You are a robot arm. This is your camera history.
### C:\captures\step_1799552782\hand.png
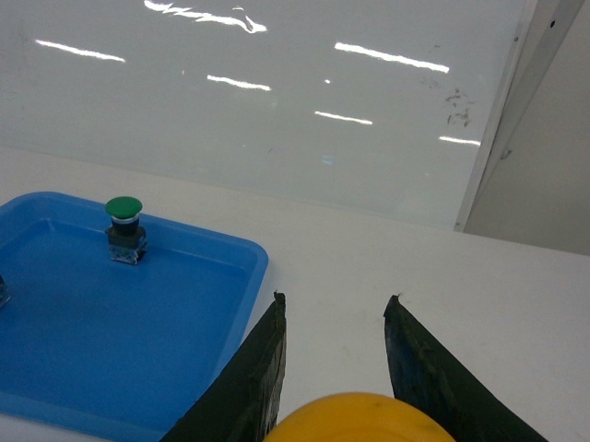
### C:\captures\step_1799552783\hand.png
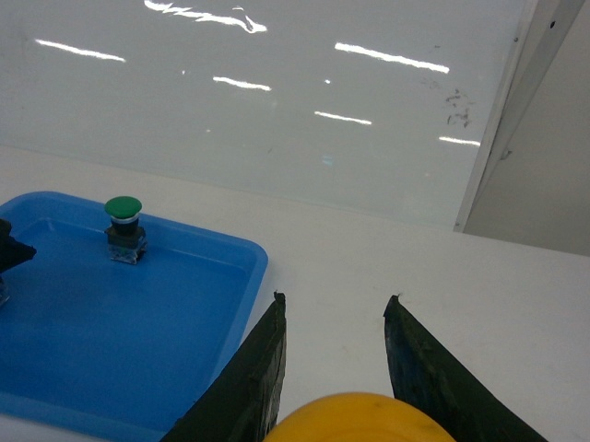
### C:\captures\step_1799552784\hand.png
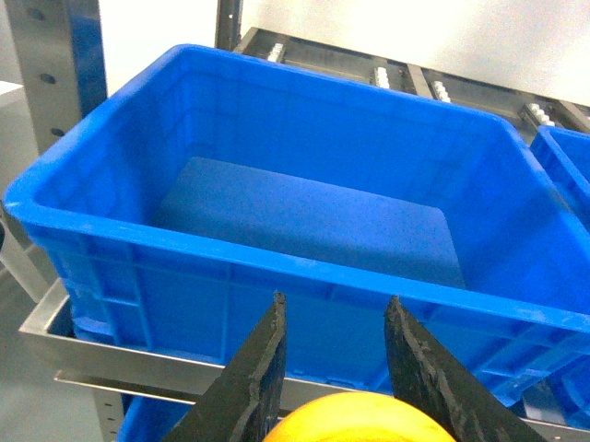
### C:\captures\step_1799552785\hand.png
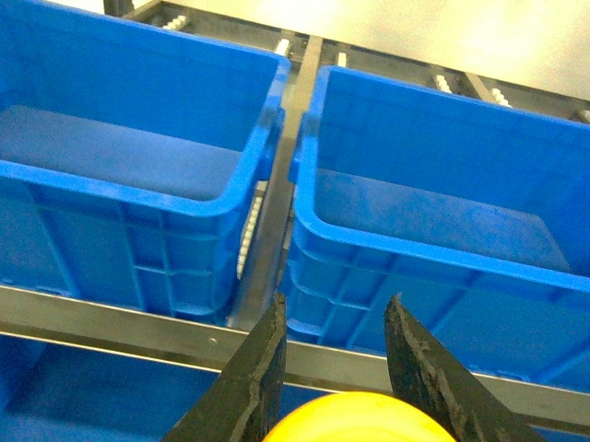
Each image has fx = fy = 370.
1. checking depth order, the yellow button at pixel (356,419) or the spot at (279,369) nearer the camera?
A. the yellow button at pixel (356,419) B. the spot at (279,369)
A
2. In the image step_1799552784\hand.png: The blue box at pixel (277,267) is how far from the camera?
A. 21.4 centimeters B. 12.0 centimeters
A
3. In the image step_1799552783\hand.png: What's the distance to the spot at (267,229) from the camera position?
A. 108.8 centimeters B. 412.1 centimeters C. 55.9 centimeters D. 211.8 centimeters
C
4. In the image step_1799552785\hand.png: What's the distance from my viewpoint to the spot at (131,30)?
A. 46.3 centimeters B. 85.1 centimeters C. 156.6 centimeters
A
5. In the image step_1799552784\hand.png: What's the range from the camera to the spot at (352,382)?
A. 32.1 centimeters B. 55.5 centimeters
A
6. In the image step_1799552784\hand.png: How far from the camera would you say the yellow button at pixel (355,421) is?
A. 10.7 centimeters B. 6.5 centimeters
B
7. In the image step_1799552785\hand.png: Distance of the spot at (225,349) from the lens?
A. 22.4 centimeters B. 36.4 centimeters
B
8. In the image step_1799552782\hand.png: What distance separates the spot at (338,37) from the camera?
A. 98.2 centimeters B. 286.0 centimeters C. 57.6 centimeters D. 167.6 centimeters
C
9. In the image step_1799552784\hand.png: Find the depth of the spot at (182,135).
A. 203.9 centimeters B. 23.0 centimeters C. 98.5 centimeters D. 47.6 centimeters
D
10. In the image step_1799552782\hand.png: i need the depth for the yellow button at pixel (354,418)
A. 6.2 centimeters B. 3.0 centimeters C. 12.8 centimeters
A
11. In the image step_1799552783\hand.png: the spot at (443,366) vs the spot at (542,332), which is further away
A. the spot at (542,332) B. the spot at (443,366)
A
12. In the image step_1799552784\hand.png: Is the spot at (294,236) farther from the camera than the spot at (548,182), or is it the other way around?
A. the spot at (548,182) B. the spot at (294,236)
B
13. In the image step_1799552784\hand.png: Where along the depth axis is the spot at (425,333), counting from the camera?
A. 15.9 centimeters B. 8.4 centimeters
B
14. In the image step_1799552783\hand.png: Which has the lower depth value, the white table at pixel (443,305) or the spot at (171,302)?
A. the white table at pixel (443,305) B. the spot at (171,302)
B
